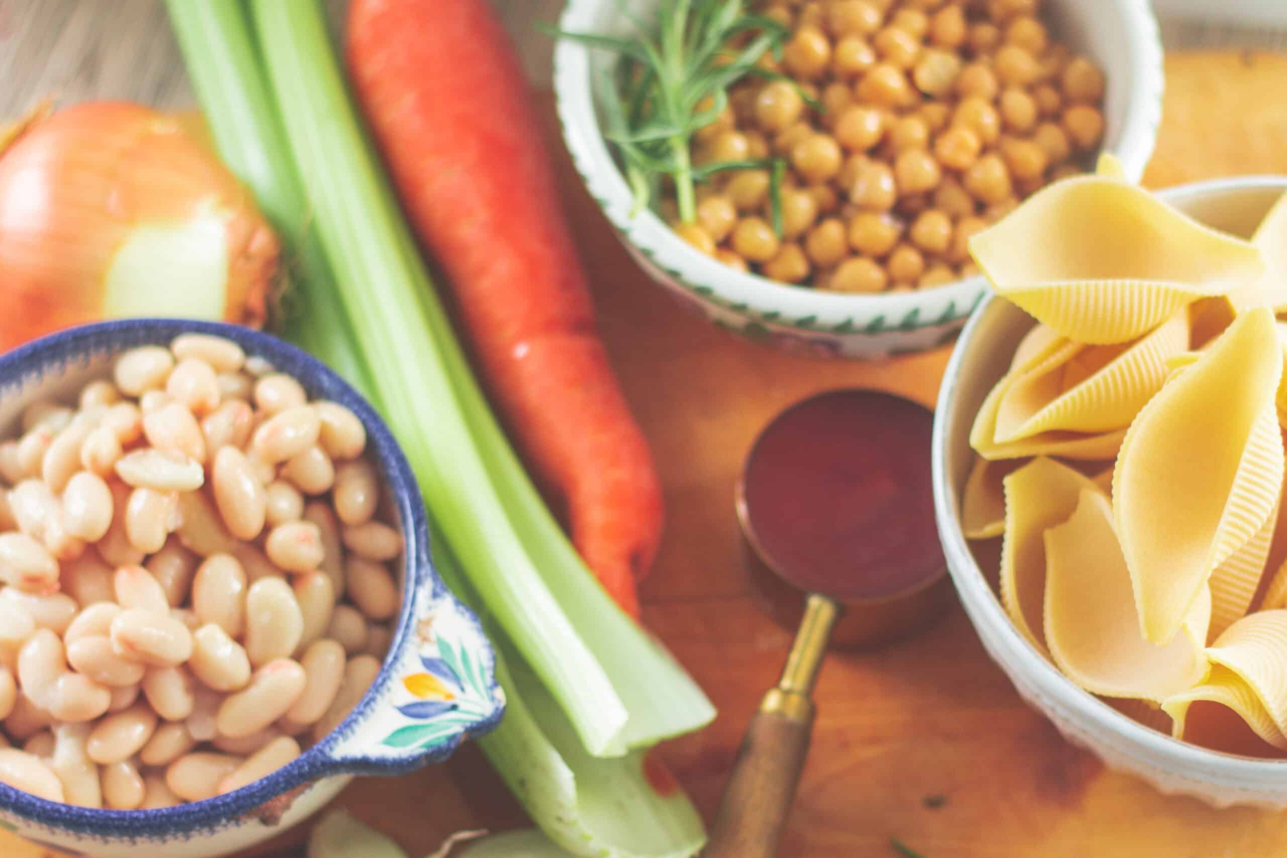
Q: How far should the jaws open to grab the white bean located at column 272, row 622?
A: 1.0 cm
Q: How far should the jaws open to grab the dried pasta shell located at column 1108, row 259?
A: 2.8 cm
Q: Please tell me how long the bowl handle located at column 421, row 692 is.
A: 3.4 cm
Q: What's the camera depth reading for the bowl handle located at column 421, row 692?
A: 32.8 cm
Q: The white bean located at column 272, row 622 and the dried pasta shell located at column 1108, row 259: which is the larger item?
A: the dried pasta shell
